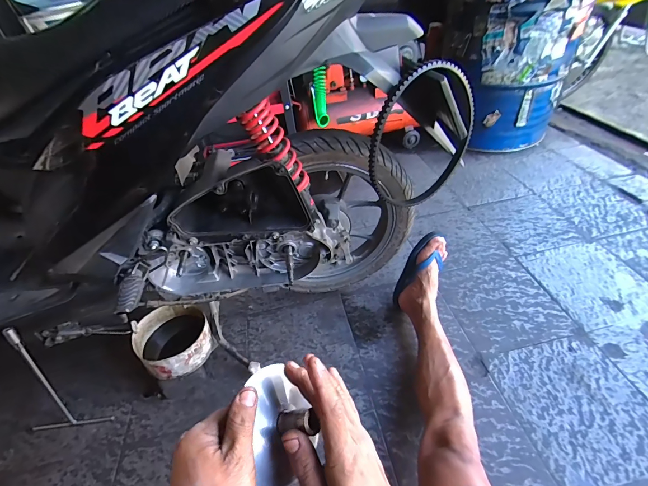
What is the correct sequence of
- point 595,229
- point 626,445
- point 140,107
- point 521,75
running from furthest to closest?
1. point 521,75
2. point 595,229
3. point 626,445
4. point 140,107

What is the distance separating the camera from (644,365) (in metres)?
0.762

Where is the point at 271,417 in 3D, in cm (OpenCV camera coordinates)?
(-5.4, 17.9, 33.1)

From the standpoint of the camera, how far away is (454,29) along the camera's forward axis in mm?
1392

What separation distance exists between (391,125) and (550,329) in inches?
45.24

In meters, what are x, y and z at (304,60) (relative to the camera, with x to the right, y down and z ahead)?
(-0.032, -0.290, 0.512)

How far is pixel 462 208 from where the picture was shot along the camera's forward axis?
1.273m

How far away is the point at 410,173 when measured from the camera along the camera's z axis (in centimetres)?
155.6

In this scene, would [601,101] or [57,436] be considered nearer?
[57,436]

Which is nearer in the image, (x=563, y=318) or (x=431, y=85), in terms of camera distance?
(x=431, y=85)

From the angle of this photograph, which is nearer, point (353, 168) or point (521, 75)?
point (353, 168)

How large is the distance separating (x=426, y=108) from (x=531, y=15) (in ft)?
3.416

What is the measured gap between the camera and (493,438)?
2.259 feet

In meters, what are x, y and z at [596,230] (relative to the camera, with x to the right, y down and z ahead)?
(0.940, -0.041, 1.111)

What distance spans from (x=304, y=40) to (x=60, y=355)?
991mm

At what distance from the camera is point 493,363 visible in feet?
2.642

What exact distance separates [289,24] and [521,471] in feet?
2.961

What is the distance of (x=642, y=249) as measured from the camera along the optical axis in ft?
3.394

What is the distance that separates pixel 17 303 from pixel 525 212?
59.65 inches

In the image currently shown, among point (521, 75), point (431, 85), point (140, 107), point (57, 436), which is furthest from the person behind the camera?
point (521, 75)

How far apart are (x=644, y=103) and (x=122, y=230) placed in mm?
2753

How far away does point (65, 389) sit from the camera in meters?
0.841

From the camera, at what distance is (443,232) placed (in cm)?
118.8
